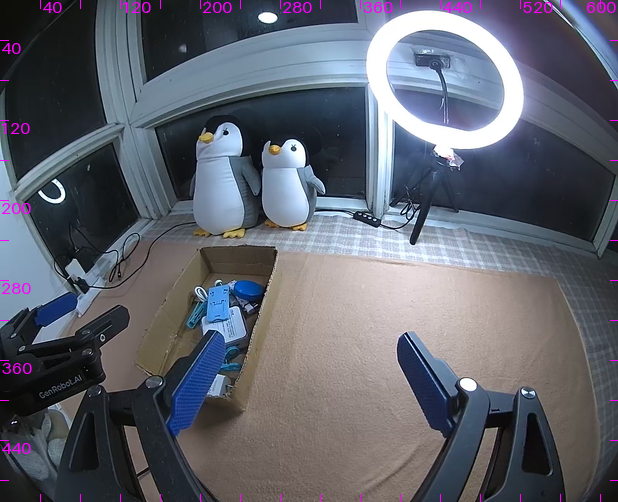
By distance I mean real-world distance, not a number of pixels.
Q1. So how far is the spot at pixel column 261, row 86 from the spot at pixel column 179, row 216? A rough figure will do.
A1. Straight line: 0.49 m.

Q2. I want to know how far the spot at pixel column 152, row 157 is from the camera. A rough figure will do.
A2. It's about 0.59 m away.

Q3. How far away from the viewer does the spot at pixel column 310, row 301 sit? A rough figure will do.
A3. It's about 0.39 m away.

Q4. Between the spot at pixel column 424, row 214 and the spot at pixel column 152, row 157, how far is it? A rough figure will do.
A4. It's about 0.80 m.

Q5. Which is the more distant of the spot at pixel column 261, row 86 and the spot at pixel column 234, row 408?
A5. The spot at pixel column 261, row 86 is the farther one.

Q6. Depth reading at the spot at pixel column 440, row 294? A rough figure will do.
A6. Its depth is about 0.37 m.

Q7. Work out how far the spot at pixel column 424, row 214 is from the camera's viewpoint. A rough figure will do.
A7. Looks like 0.44 m.

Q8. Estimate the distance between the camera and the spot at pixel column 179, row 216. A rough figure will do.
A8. About 0.69 m from the camera.

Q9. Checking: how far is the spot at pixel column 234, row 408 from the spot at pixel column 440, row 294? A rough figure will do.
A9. The distance is about 0.37 m.

